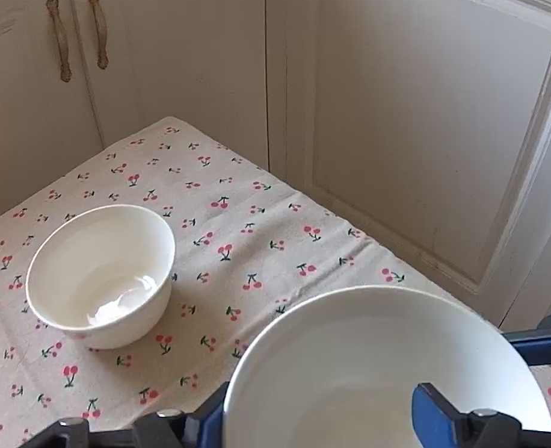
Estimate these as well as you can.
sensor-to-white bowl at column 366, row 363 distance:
156 mm
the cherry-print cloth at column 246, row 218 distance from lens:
386 mm
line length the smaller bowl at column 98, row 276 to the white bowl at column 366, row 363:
254 mm
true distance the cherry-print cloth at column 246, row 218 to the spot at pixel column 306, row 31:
550 mm
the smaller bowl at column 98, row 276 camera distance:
339 mm
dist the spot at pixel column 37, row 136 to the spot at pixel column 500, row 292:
844 mm
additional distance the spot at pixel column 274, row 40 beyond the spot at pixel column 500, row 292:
129 mm
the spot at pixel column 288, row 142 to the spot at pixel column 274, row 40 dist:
241 mm
